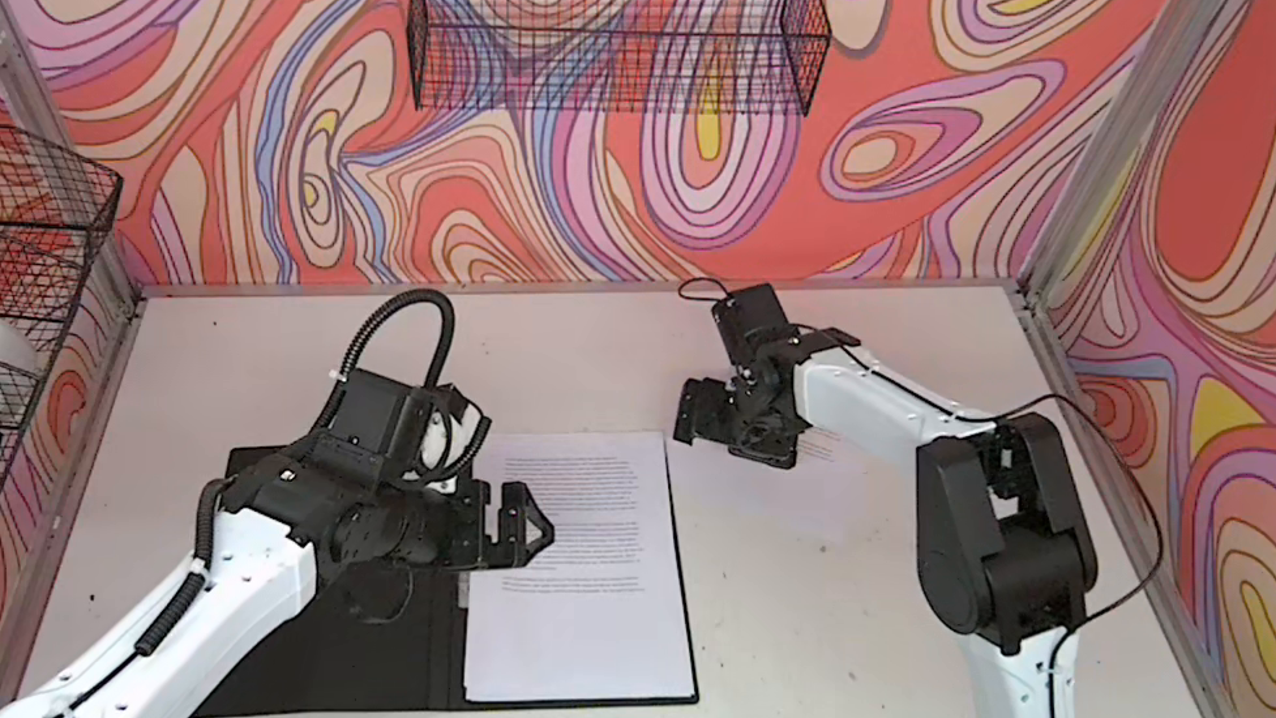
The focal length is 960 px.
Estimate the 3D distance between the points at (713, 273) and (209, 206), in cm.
65.0
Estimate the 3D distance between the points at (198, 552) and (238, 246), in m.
0.78
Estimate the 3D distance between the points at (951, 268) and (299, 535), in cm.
103.7
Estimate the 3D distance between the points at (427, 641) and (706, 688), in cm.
27.0
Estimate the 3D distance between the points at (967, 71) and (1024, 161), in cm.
16.6
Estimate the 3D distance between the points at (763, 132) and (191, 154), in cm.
67.1
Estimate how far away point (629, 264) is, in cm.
126.0
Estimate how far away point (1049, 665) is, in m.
0.62
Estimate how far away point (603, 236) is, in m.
1.23
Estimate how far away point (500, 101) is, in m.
1.09
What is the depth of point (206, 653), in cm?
49.6
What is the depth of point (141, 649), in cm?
47.4
